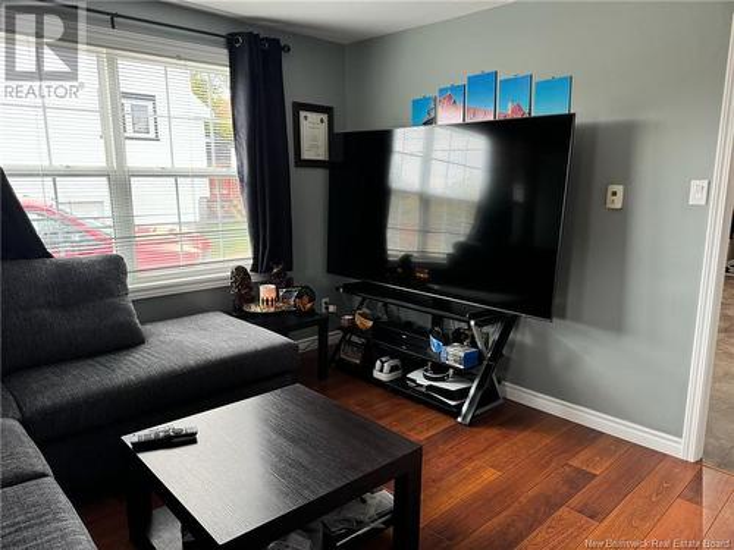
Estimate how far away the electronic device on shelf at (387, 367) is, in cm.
305.9
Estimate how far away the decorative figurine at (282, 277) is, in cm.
328.7
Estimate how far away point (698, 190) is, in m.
2.131
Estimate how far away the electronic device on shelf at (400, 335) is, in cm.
304.5
